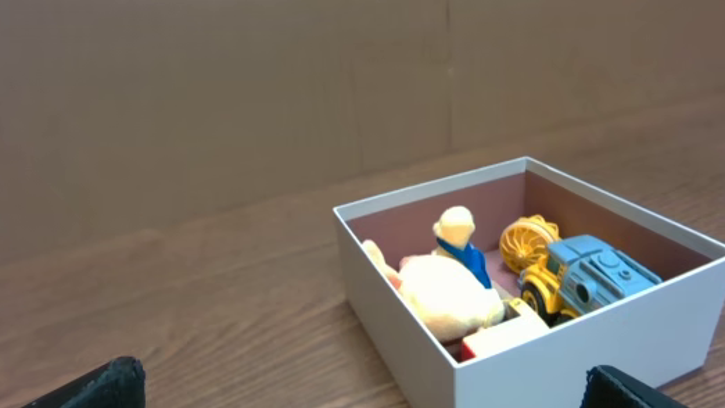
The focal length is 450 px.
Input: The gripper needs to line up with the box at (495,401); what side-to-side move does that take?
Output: Right: 6.5cm
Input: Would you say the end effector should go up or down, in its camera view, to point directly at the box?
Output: Down
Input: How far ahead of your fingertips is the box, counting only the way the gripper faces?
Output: Around 9.2cm
